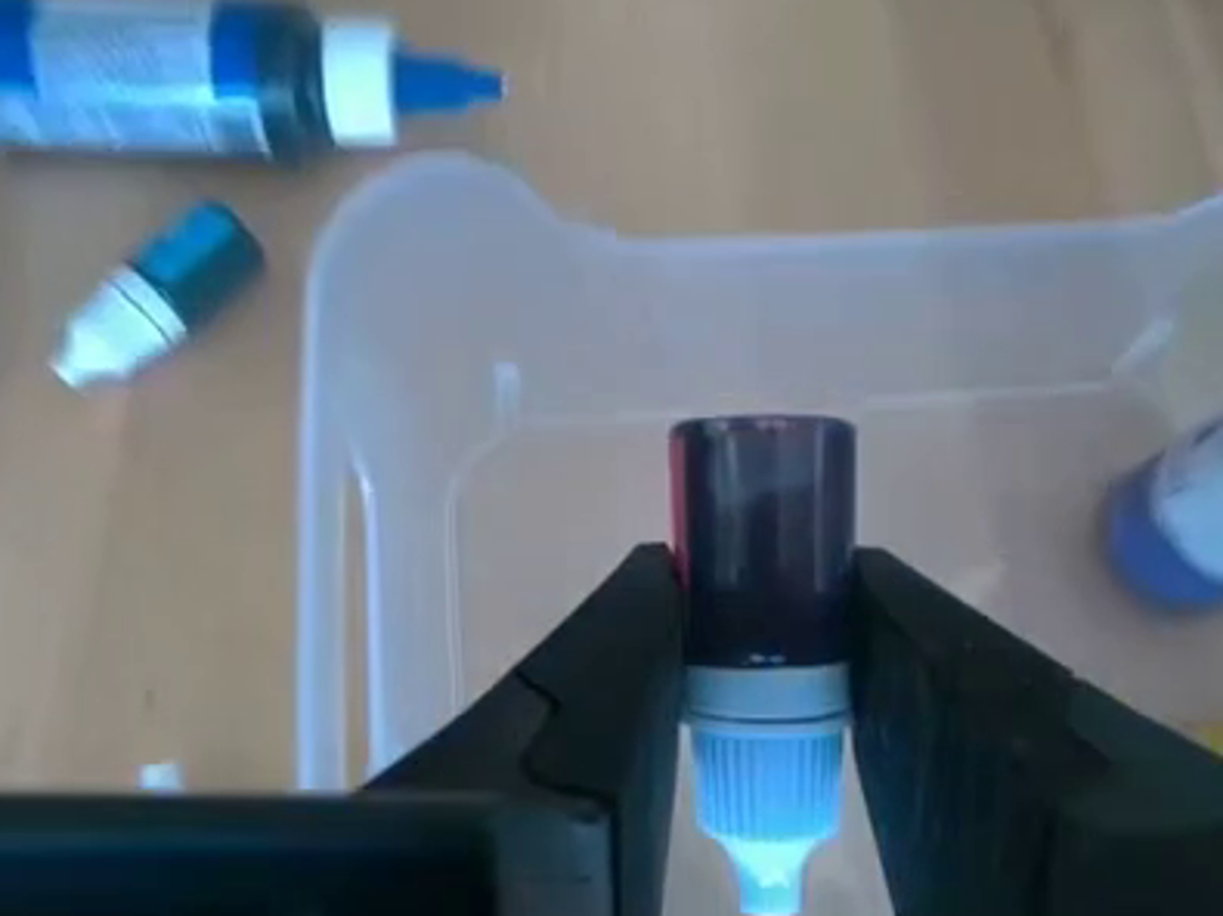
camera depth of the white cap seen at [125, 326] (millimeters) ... 206
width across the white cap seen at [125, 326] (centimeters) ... 1.7
